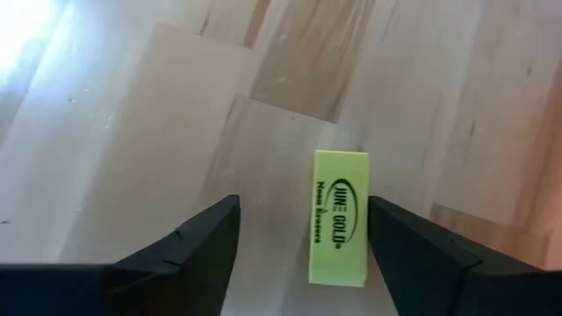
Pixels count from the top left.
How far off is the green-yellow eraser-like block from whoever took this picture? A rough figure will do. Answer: 4 inches
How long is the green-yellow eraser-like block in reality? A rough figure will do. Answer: 2 inches
